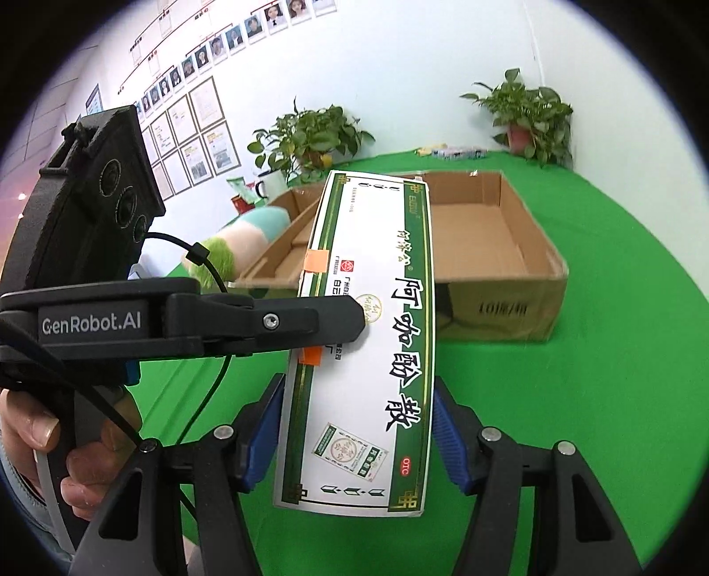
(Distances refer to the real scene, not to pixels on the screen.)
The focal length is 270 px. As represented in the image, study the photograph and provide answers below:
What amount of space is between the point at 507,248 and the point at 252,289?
0.351m

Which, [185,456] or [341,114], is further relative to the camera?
[341,114]

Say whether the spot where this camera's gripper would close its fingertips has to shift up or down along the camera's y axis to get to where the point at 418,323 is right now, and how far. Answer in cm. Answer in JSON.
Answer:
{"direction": "up", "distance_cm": 2.9}

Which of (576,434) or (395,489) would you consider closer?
(395,489)

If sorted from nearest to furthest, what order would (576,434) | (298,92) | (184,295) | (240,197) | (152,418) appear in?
(184,295) < (576,434) < (152,418) < (240,197) < (298,92)

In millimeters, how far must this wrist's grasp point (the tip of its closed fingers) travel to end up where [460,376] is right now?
141

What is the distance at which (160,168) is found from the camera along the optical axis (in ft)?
4.826

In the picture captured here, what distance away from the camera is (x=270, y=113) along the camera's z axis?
112.5cm

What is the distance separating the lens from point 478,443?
0.073 m

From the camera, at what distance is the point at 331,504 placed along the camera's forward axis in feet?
0.275

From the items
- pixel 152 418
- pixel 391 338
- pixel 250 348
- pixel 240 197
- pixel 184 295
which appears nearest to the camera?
pixel 184 295

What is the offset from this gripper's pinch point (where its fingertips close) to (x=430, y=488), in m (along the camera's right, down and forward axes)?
(0.051, 0.096, 0.034)

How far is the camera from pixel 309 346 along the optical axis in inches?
4.01

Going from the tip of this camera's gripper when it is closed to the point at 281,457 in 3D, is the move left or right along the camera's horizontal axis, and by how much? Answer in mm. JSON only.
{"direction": "left", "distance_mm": 31}

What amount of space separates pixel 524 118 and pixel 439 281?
972 millimetres

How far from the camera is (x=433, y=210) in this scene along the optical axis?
1.636 ft

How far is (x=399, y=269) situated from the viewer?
13.2 centimetres

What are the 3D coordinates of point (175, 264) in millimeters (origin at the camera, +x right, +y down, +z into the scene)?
(-1715, -403, 2114)

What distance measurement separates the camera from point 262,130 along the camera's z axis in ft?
3.310

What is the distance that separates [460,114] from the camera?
942mm

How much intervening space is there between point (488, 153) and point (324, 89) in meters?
0.819

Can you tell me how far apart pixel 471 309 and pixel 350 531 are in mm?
206

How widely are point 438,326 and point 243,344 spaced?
197mm

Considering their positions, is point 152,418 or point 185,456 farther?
point 152,418

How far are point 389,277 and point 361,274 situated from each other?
0.044 ft

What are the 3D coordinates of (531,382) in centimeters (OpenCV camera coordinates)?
(15.6, 6.8, 20.5)

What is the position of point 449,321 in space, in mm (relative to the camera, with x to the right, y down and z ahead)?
(82, 13, 240)
